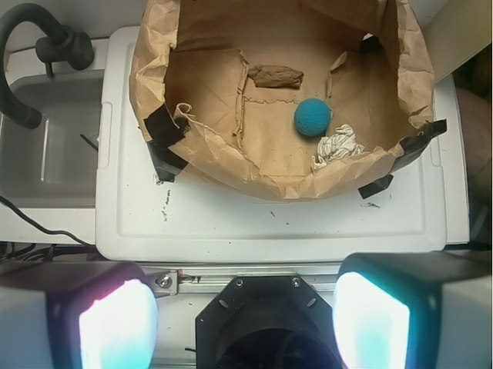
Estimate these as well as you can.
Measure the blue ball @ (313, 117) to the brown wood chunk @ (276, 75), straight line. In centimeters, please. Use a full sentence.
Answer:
A straight line from the blue ball @ (313, 117) to the brown wood chunk @ (276, 75) would be 6.7 cm long.
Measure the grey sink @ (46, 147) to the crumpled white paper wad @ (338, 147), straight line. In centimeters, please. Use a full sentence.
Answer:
A straight line from the grey sink @ (46, 147) to the crumpled white paper wad @ (338, 147) would be 41.0 cm long.
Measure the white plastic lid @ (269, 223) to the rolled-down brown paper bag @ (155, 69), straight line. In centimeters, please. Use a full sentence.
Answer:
A straight line from the white plastic lid @ (269, 223) to the rolled-down brown paper bag @ (155, 69) would be 18.6 cm long.
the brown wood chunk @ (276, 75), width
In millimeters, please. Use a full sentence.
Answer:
The span of the brown wood chunk @ (276, 75) from edge to edge is 24 mm.
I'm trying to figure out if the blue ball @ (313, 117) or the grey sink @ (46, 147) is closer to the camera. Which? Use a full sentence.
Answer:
Out of the blue ball @ (313, 117) and the grey sink @ (46, 147), closest to the camera is the blue ball.
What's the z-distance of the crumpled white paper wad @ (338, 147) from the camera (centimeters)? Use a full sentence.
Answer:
The camera is separated from the crumpled white paper wad @ (338, 147) by 25.5 cm.
